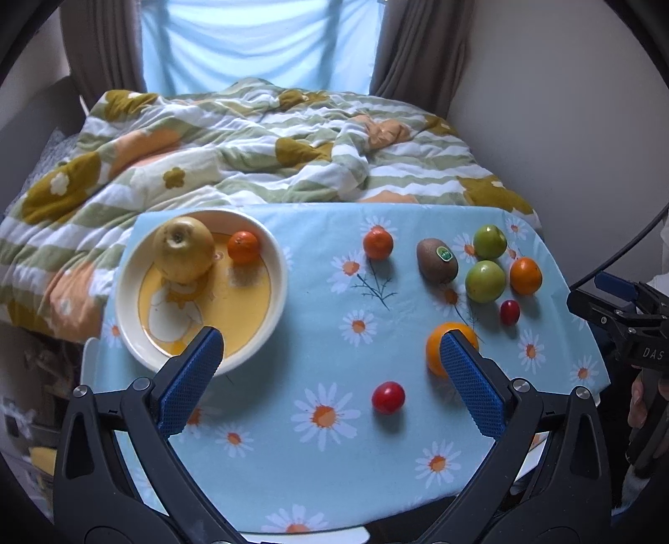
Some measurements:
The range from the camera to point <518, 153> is 78cm.
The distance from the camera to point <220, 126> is 74cm.
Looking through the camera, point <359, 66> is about 119cm away.
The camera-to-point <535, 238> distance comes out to 38cm.
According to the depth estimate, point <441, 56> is 99cm from the camera.
